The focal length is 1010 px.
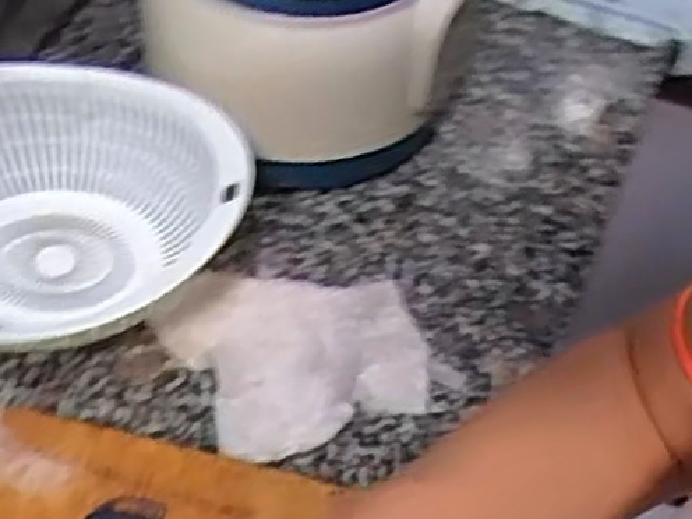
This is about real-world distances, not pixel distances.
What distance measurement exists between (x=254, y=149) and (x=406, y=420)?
21.3cm

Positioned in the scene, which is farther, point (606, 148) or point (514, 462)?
point (606, 148)

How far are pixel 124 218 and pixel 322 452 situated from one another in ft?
0.76

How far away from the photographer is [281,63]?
664 mm

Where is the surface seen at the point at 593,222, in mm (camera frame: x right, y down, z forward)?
(188, -28, 780)

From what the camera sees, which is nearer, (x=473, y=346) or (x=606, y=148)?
(x=473, y=346)

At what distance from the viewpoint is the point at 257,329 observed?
66.9cm

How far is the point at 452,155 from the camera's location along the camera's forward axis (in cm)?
80.9

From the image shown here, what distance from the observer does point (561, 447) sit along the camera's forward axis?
16.04 inches

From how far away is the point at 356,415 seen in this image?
0.65 m

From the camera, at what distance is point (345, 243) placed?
743 millimetres

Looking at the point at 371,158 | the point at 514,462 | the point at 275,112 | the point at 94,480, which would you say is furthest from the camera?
the point at 371,158

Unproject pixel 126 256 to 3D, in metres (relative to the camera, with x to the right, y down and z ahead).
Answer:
(-0.154, -0.002, 0.699)

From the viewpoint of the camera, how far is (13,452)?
1.960ft

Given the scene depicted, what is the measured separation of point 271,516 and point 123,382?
14.3 centimetres

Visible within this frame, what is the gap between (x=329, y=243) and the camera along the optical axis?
0.74 m

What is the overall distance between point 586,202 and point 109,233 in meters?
0.36

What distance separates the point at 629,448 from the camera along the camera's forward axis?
0.41 metres

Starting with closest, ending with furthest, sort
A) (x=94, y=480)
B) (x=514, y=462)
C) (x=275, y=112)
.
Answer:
(x=514, y=462)
(x=94, y=480)
(x=275, y=112)

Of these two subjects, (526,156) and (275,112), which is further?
(526,156)

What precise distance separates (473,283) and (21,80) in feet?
1.16

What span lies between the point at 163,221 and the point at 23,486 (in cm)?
21.3

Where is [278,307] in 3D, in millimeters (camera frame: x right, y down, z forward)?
(-46, 32, 672)
